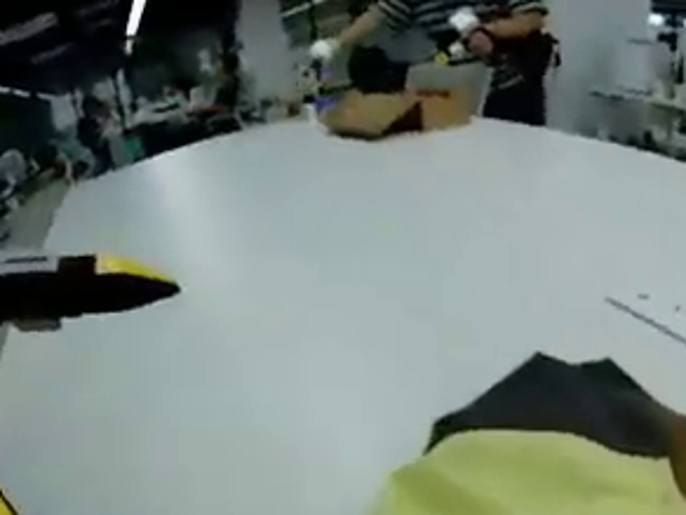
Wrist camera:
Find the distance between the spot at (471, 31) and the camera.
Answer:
It's roughly 1.371 m from the lens.
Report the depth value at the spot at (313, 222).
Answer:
About 0.689 m.
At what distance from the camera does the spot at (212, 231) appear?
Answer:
Around 0.730 m.
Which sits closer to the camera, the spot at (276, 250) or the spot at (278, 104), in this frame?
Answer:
The spot at (276, 250) is closer to the camera.
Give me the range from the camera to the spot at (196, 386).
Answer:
It's about 0.375 m away.
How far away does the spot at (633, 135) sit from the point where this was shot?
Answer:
Roughly 2.625 m from the viewpoint.
